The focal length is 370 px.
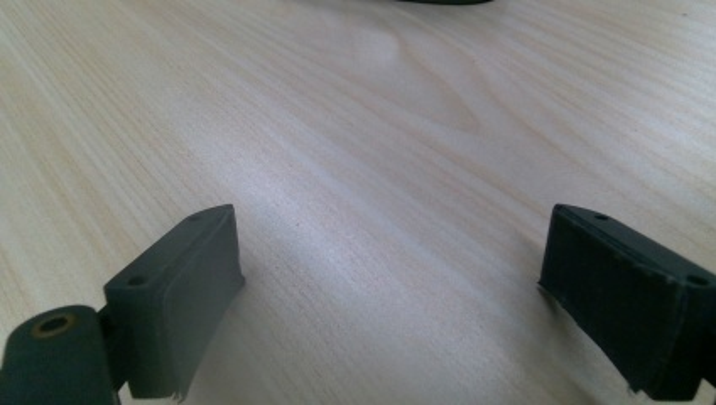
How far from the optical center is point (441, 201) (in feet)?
0.365

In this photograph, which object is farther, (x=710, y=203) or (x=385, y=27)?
(x=385, y=27)

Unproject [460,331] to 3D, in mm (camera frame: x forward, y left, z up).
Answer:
(93, -26, -33)

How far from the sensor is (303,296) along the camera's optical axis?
9.8 cm

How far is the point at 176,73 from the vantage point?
0.455ft

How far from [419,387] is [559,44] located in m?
0.139

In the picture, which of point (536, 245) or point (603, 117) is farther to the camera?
point (603, 117)

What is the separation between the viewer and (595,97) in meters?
0.132

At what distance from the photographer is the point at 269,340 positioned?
93mm

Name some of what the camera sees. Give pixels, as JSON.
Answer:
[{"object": "rack", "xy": [439, 2]}]

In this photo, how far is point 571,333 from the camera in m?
0.091

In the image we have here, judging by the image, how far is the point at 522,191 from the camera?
0.113 meters

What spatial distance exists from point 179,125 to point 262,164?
3.5 centimetres

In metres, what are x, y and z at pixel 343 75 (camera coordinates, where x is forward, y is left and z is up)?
(0.137, 0.005, 0.048)

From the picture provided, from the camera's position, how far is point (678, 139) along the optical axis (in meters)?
0.123

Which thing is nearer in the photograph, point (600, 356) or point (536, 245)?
point (600, 356)

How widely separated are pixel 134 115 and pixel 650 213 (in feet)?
0.563

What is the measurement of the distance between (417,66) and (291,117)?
52mm
